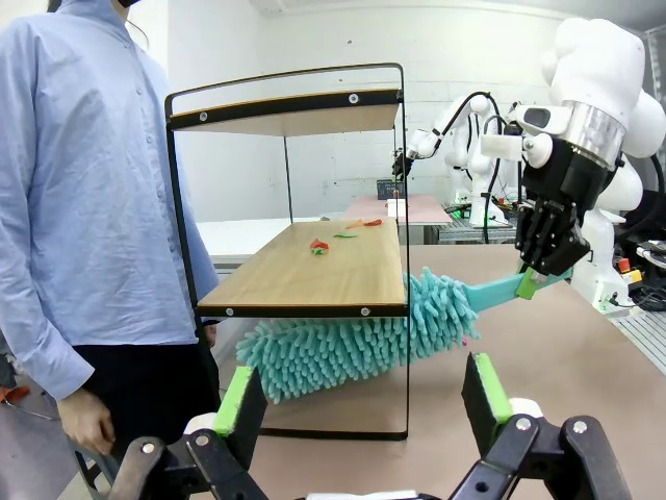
i need the depth for the point at (47, 419)
In meters, please. Round it. 1.4 m
The point at (208, 179) — depth? In meters, please. Round it. 2.2 m
If I'm looking through this camera, how far away is the point at (251, 253)? In meters, please. Round it. 1.2 m
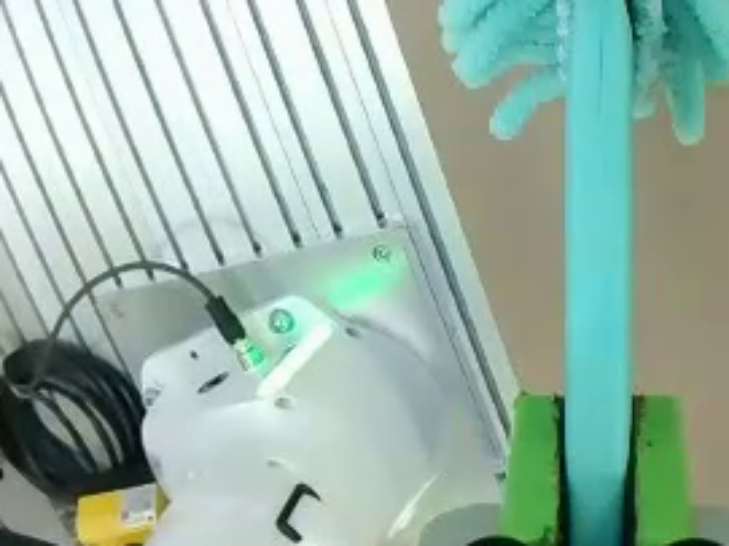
i need the depth for the point at (98, 415)
In meters, please. Round it. 0.7 m
The point at (146, 203) — depth? In meters, please. Round it. 0.7 m
If I'm looking through this camera, how far away is the point at (329, 71)? In meters, please. Round it. 0.5 m
